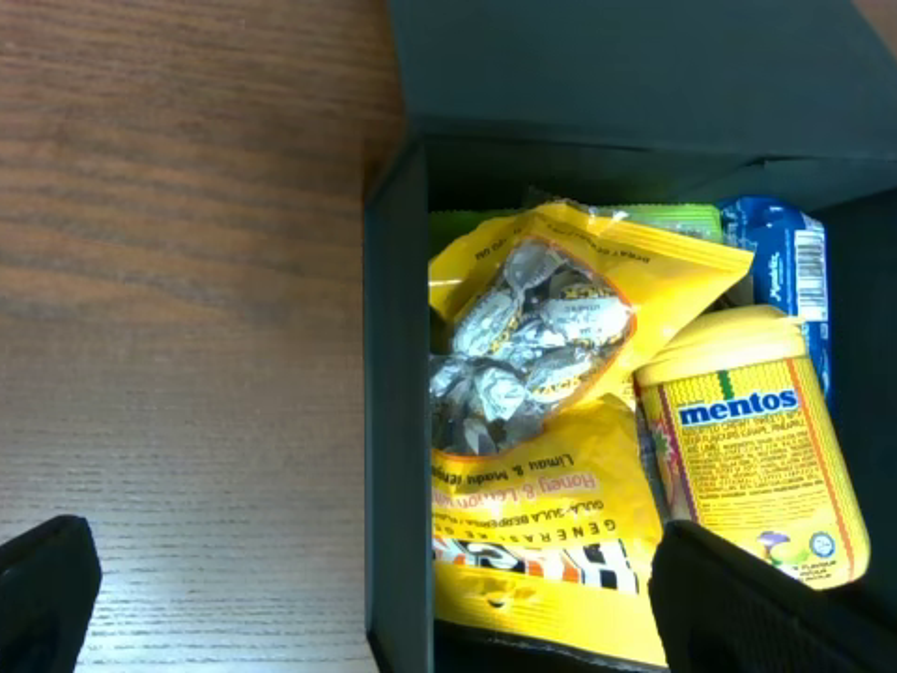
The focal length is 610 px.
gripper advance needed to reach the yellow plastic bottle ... 0.08m
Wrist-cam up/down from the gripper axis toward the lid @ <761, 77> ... up
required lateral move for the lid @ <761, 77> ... right
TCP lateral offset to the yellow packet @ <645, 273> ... right: 0.08m
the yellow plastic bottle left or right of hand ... right
